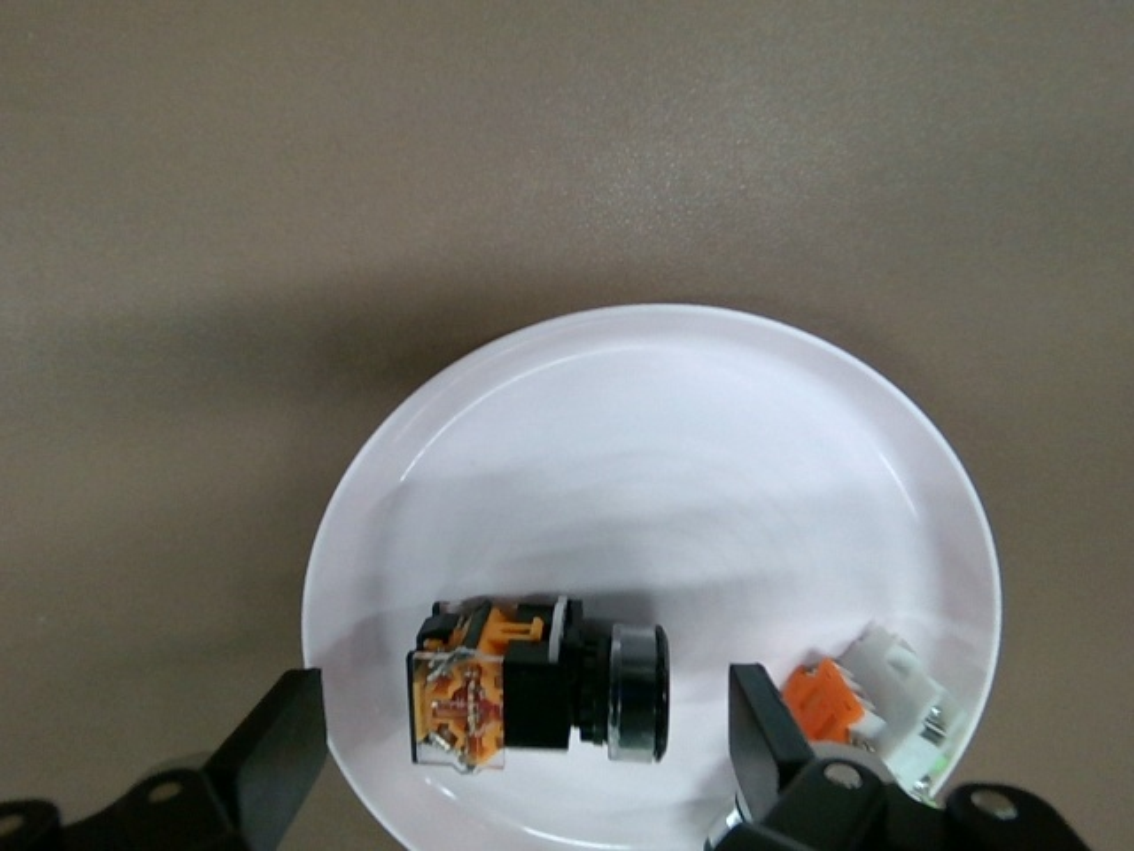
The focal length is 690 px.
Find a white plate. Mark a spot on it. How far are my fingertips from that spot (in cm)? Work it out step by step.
Where the fingertips would meet: pixel (526, 678), depth ≈ 16.4 cm
White plate: pixel (699, 470), depth ≈ 18.7 cm
Ahead = object depth − fingertip depth = 18.7 − 16.4 = 2.3 cm
Right of the fingertips ≈ 4.6 cm
Down from the fingertips ≈ -4.8 cm
Distance = √(ahead² + right² + down²) = √(2.3² + 4.6² + (-4.8)²) = 7.0 cm
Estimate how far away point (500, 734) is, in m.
0.178
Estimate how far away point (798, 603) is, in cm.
19.7
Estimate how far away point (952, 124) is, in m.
0.167
